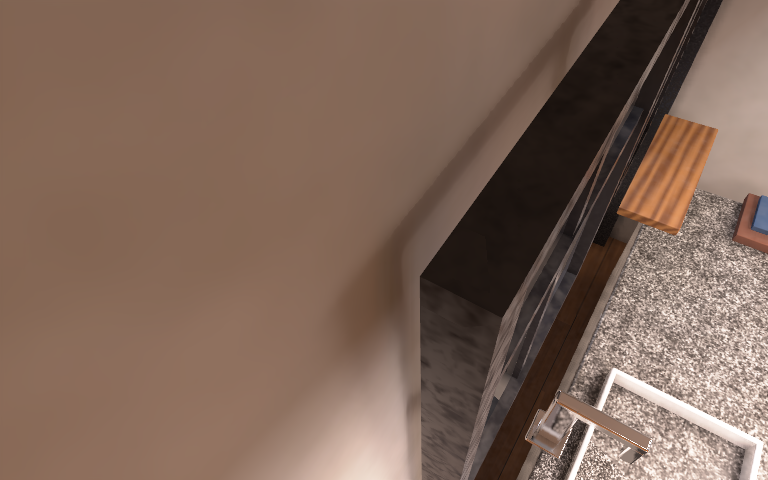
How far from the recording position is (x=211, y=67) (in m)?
0.216

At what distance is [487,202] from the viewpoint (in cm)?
48.5

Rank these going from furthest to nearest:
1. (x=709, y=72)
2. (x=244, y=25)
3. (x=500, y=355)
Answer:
(x=709, y=72) > (x=500, y=355) > (x=244, y=25)

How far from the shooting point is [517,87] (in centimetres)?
62.9

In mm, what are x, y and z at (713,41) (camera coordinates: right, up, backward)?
(1414, 852, -2096)

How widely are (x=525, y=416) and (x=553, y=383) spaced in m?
0.247

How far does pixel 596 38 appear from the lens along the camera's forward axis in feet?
2.138

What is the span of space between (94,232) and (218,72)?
0.087 metres

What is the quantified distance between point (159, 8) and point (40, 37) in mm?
45

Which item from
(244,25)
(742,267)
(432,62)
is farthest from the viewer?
(742,267)

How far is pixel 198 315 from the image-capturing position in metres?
0.279

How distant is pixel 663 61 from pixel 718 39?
125.9 cm

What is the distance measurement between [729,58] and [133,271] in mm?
2598

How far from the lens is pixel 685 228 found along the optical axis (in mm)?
2079

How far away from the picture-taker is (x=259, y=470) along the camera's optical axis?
0.438 metres

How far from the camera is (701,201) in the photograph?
2.165 m

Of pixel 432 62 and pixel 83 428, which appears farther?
pixel 432 62

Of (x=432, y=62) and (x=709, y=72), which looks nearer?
(x=432, y=62)

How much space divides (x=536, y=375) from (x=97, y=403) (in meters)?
2.675

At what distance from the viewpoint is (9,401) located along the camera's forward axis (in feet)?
0.656

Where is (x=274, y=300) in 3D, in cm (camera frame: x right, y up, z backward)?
(-7.7, -4.2, -34.1)

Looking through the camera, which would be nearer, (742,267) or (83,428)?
(83,428)

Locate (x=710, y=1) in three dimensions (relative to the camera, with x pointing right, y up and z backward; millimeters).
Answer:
(1284, 938, -1920)
